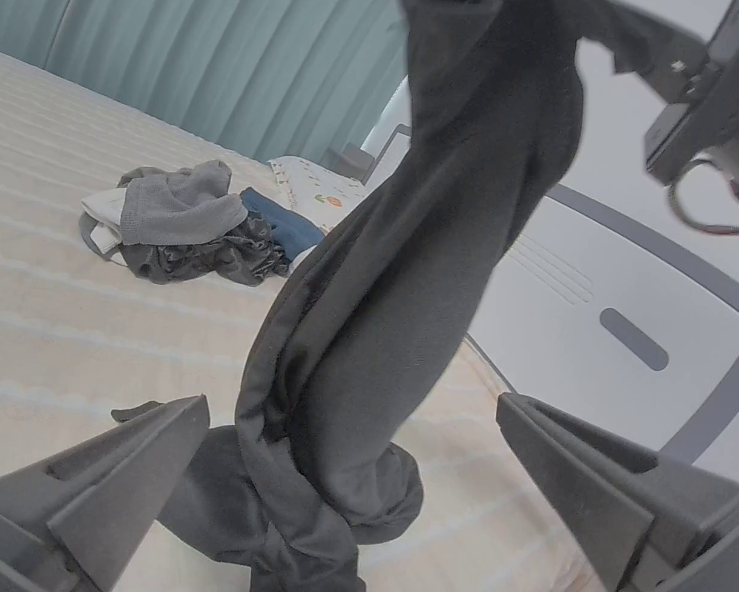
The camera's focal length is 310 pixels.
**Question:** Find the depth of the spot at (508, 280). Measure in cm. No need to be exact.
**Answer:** Roughly 73 cm.

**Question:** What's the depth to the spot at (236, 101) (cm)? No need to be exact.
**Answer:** Roughly 127 cm.

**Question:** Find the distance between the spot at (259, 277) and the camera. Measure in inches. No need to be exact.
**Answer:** Roughly 20 in.

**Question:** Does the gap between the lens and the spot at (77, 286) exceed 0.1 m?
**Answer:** Yes.

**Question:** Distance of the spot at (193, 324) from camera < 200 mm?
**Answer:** No.

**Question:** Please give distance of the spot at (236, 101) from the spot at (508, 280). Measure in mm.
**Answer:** Roughly 1447 mm.

